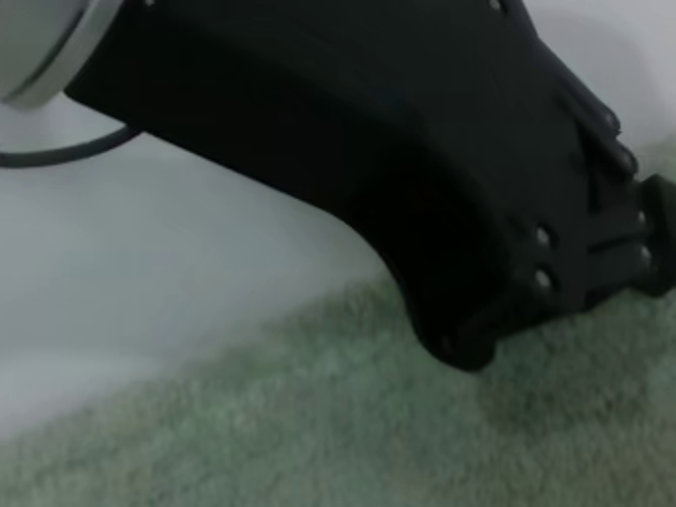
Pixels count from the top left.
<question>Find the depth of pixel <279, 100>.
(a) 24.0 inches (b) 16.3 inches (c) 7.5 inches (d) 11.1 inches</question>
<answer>(c)</answer>
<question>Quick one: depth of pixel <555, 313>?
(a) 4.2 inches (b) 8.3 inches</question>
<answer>(b)</answer>
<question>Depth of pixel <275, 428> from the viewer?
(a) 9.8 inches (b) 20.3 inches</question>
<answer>(a)</answer>
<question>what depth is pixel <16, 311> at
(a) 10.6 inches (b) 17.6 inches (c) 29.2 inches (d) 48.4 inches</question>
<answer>(a)</answer>
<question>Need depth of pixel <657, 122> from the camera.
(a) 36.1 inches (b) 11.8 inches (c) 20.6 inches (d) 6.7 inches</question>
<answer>(b)</answer>
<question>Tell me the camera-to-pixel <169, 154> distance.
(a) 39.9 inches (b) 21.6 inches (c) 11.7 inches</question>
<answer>(c)</answer>
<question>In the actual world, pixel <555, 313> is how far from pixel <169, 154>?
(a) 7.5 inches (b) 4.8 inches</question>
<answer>(b)</answer>
